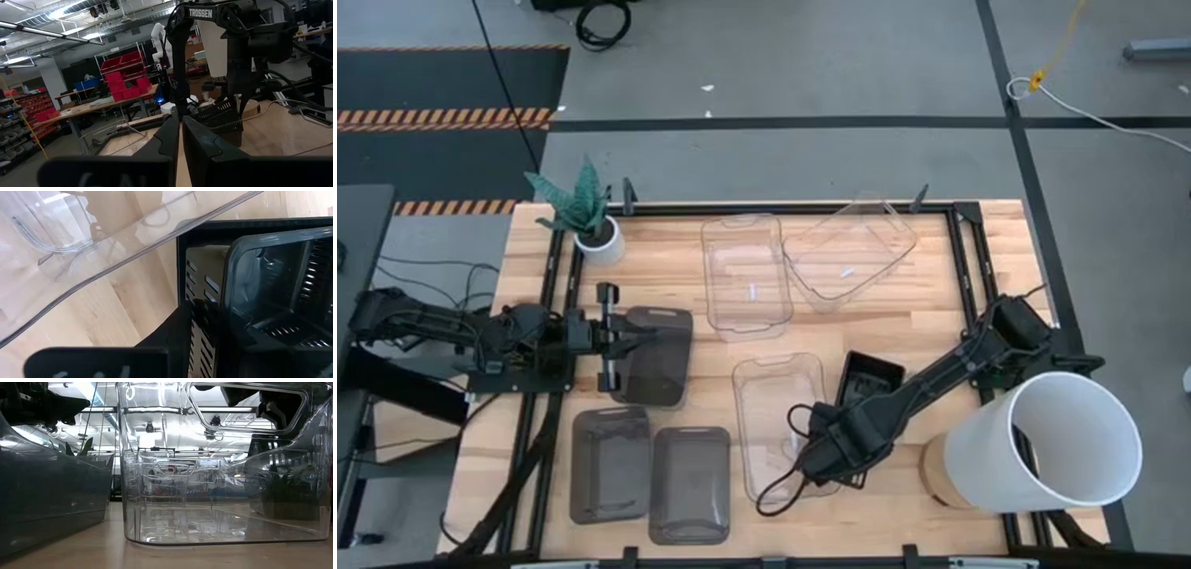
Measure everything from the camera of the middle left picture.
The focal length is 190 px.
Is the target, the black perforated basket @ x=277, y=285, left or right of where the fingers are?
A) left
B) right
B
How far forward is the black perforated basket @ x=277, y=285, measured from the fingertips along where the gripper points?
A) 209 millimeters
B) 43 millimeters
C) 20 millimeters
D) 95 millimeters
D
